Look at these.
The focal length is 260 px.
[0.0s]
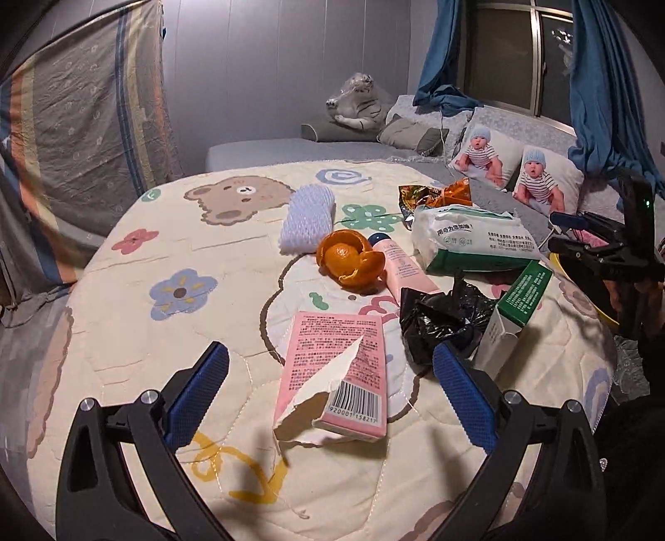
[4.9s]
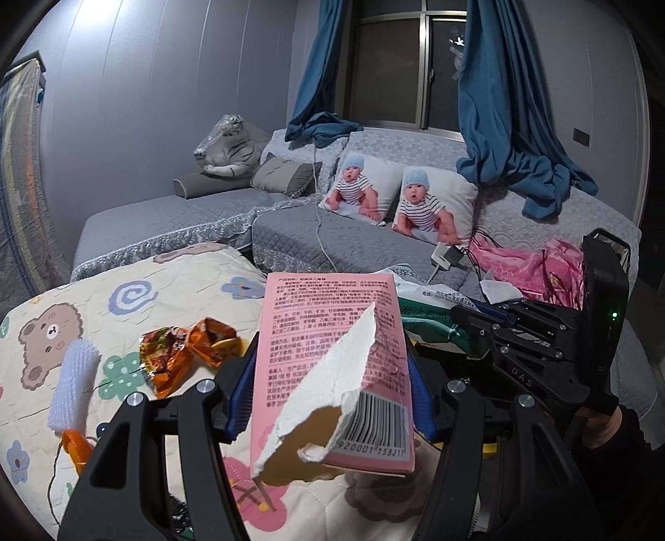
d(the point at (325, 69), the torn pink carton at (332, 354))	205.3 centimeters
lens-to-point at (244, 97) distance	177.8 centimeters
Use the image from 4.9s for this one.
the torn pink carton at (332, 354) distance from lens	9.0 centimeters
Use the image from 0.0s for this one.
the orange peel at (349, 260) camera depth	24.5 centimeters
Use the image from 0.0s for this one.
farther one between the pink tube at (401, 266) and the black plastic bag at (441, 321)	the pink tube
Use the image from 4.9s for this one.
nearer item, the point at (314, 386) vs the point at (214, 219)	the point at (314, 386)
